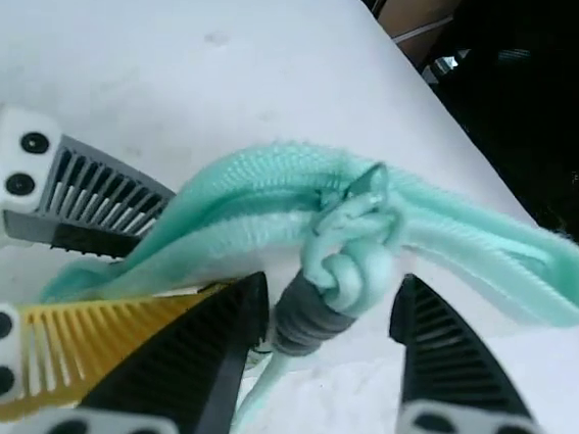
Would you say the point at (187, 159) or the point at (374, 277) is farther from the camera?
point at (187, 159)

From where this photo was taken, how far away is the point at (283, 309), in mm? Just the number.
125

Is the point at (254, 286) set back farther from the camera than the point at (123, 16)? Answer yes or no.
no

Depth check: which is nearer the camera, the point at (115, 424) or the point at (196, 364)?
point at (115, 424)

What distance is there between the point at (374, 277) and the point at (187, 159), in mm? Just the number.
275

dist the point at (123, 16) to the point at (254, 286), in mm? Just the number.
353

